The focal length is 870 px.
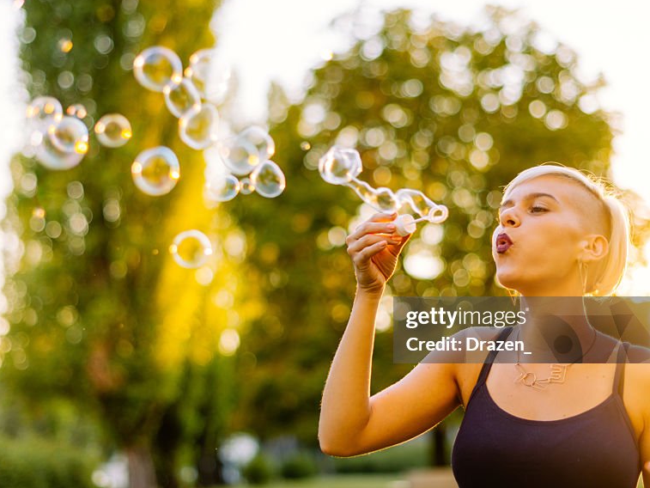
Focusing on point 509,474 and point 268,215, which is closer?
point 509,474

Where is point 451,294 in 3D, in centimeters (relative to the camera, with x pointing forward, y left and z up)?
(1559, -225, -90)

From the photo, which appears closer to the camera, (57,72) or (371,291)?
(371,291)

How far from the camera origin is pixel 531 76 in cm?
1639

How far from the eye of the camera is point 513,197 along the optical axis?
1.80 m

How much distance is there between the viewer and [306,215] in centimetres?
1663

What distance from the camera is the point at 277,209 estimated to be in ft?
56.1

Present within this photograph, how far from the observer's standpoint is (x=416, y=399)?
5.98ft

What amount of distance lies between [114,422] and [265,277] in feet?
14.1

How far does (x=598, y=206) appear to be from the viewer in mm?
1828

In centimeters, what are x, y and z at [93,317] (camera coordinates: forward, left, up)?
(1701, 456, -144)

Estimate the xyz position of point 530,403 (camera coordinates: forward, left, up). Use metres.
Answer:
(1.67, -0.39, -0.30)

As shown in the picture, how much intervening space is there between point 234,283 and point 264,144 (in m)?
16.3

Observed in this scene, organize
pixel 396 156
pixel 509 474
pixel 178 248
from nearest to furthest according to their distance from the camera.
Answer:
1. pixel 509 474
2. pixel 178 248
3. pixel 396 156

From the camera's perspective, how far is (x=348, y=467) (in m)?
38.8

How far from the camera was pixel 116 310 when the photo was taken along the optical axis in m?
17.2

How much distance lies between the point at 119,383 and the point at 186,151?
16.0 feet

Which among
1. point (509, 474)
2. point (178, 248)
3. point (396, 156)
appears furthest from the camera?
point (396, 156)

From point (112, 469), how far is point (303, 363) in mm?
27523

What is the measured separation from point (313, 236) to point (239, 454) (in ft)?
89.3

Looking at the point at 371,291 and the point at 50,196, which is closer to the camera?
the point at 371,291

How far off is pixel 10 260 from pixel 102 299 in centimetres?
622

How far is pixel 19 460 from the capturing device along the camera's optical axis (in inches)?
480
